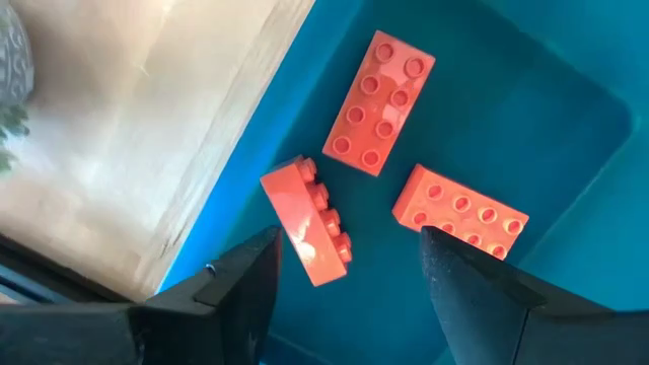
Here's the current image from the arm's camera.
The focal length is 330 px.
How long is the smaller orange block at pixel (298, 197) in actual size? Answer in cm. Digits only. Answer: 6.6
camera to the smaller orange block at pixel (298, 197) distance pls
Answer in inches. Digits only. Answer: 6.4
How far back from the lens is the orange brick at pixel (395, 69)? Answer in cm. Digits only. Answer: 15.7
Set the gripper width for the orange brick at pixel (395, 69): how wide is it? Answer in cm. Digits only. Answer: 3.1
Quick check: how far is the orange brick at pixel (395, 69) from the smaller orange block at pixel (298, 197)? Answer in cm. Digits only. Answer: 7.8
